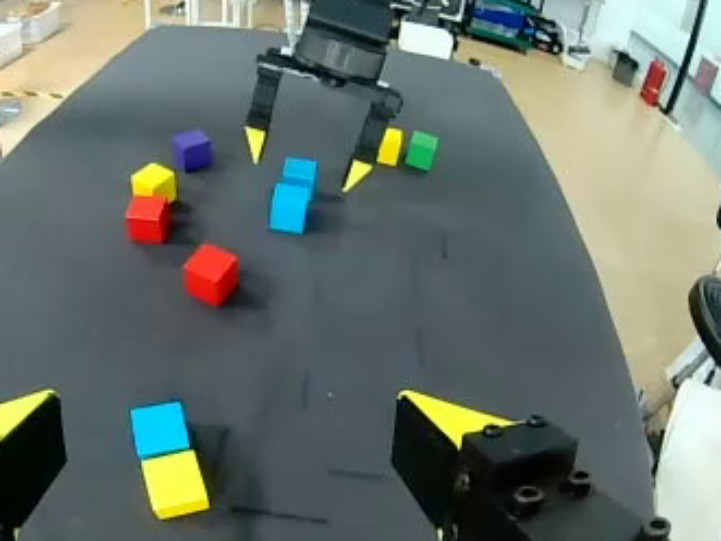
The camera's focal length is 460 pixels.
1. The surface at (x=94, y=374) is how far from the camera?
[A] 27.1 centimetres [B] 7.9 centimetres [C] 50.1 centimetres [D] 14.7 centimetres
A
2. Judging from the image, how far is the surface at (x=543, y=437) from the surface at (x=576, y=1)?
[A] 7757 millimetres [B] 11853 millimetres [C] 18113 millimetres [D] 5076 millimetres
D
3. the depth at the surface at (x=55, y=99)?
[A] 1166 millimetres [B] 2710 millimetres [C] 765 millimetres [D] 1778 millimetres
D
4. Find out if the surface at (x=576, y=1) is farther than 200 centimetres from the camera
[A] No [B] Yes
B
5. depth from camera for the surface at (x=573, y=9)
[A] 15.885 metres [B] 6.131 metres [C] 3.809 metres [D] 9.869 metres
C
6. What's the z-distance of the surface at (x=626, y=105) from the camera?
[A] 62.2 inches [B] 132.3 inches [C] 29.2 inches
B
